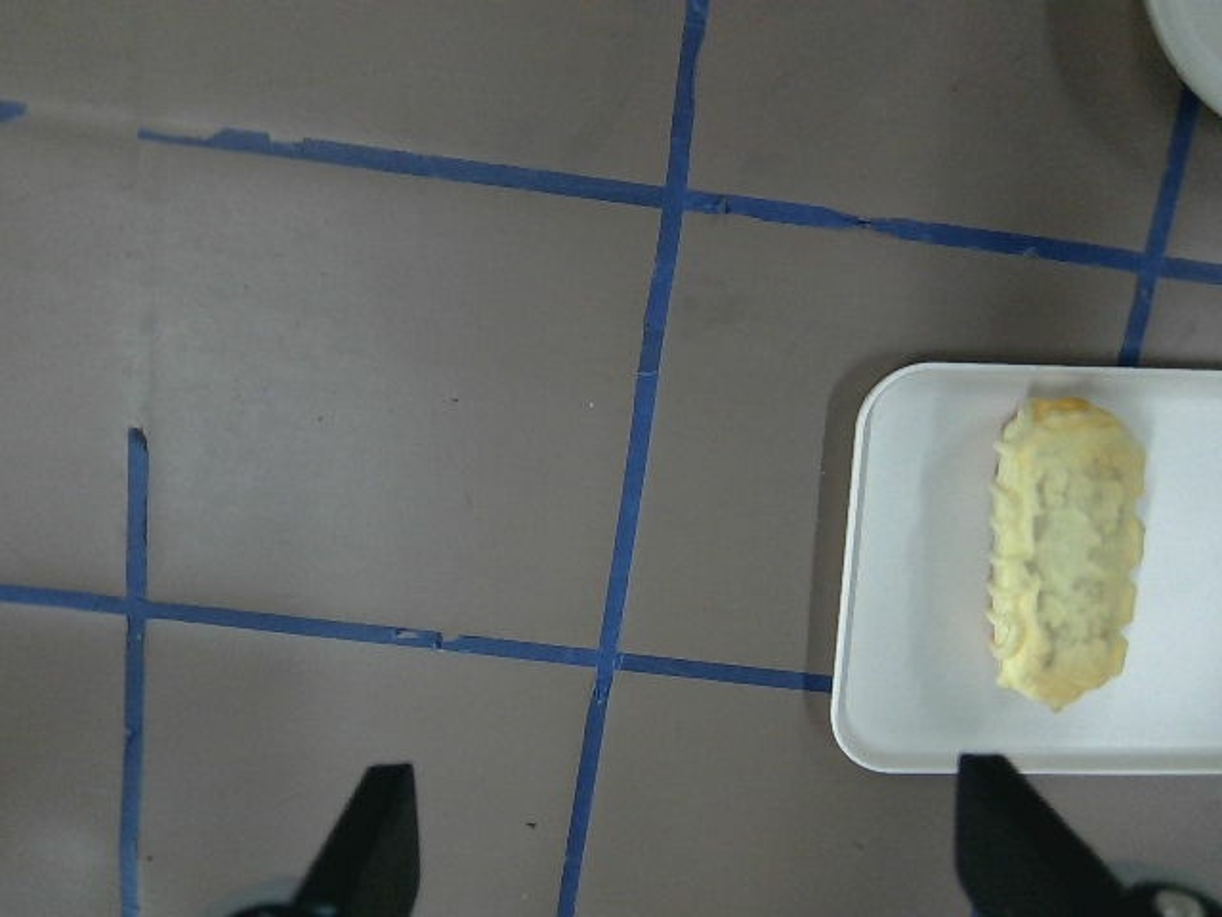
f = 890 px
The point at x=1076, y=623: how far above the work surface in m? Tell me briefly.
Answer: It's 0.043 m up.
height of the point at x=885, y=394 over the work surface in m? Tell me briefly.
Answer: Its height is 0.000 m.
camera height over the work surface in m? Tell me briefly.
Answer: The camera is at 0.437 m.
